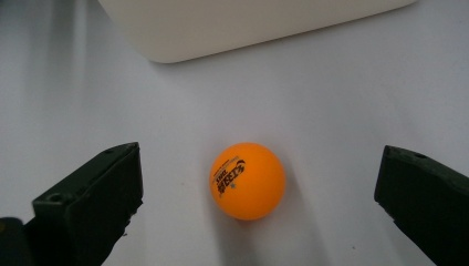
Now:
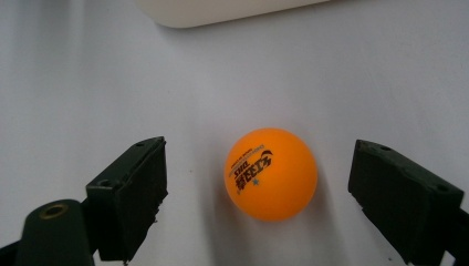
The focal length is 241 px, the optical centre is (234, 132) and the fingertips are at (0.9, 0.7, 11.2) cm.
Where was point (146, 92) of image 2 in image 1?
[140, 117]
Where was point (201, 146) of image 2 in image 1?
[190, 160]
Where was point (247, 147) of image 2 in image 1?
[226, 158]
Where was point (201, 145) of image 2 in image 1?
[190, 160]
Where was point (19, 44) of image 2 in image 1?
[28, 82]
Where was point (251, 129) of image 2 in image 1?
[232, 144]
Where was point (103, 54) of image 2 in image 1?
[102, 88]
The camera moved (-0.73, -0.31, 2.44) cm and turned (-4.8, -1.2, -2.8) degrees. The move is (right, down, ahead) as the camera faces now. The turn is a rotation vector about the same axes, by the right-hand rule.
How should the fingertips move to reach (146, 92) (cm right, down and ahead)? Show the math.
Same point in image 1: (140, 117)
Lens distortion: small
With the camera's turn undone = (140, 117) rotated by (4.8, 1.2, 2.8) degrees = (146, 92)
Shift in x = 146 - 146 = 0 px, too small to triangulate
Depth by eye ≈ 14.9 cm
Right of the camera = (x - centre x) * depth / focal length = (146 - 234) * 14.9 / 241 = -5.4 cm
Down from the camera = (y - centre y) * depth / focal length = (92 - 132) * 14.9 / 241 = -2.5 cm
Offset = (right, down, depth) - fingertips = (-5.4, -2.5, 14.9) - (0.9, 0.7, 11.2) = (-6.3, -3.2, 3.7) cm
Between the fingers? no
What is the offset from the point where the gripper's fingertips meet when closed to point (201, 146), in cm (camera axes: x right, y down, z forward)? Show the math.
Same point in image 1: (190, 160)
Lens distortion: small
With the camera's turn undone = (190, 160) rotated by (4.8, 1.2, 2.8) degrees = (195, 138)
Shift in y = 138 - 146 = -8 px, too small to triangulate
Depth by eye ≈ 13.6 cm
Right of the camera = (x - centre x) * depth / focal length = (201 - 234) * 13.6 / 241 = -1.9 cm
Down from the camera = (y - centre y) * depth / focal length = (146 - 132) * 13.6 / 241 = 0.8 cm
Offset = (right, down, depth) - fingertips = (-1.9, 0.8, 13.6) - (0.9, 0.7, 11.2) = (-2.8, 0.1, 2.4) cm
Between the fingers? no
